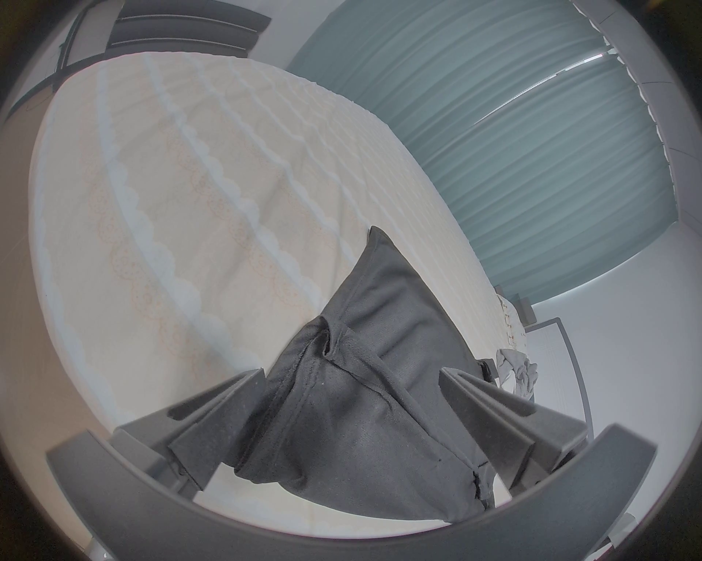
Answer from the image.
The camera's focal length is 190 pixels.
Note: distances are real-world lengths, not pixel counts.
> How distant is the point at (373, 356) from the point at (308, 238)?
12 cm.
> Say how far the point at (423, 242) is from the point at (328, 411).
39 cm.
> Camera distance of the point at (373, 356)?
15 cm.
> How do the point at (328, 411) and the point at (423, 242) compare, which is closer to the camera?
The point at (328, 411).
> Would the point at (383, 110) be farther from the viewpoint than the point at (395, 419)?
Yes.
